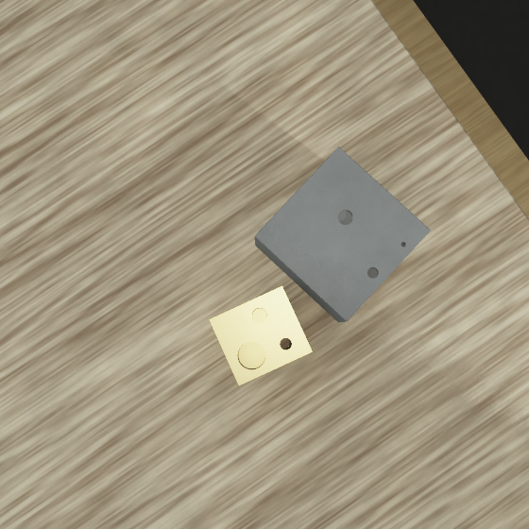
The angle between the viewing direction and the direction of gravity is 5 degrees.
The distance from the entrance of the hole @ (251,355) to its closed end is 2 cm.
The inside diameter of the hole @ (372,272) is 1 cm.
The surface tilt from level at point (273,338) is 0 degrees.
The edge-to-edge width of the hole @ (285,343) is 1 cm.
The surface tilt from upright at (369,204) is 90 degrees.
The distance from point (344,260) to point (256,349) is 11 cm.
